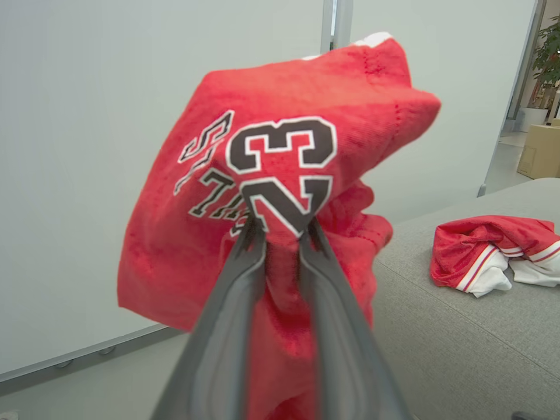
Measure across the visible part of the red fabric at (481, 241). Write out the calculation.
Actual size ≈ 19.9 cm
Endpoints: (431, 263), (536, 219)
Apparent size = √((536 - 431)² + (263 - 219)²) = 114 px
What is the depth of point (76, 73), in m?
0.449
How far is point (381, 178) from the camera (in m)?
0.955
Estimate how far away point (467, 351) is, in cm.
39.6
